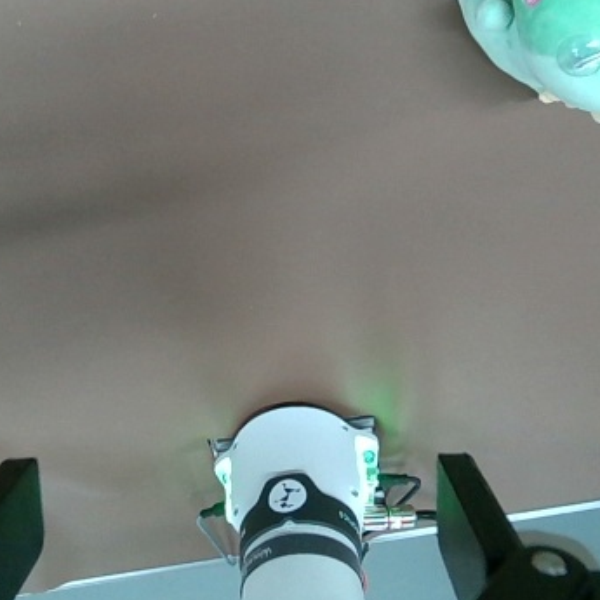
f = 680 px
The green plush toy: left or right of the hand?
right
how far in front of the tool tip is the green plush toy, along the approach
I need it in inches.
9.3 inches
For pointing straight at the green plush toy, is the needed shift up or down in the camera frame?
up
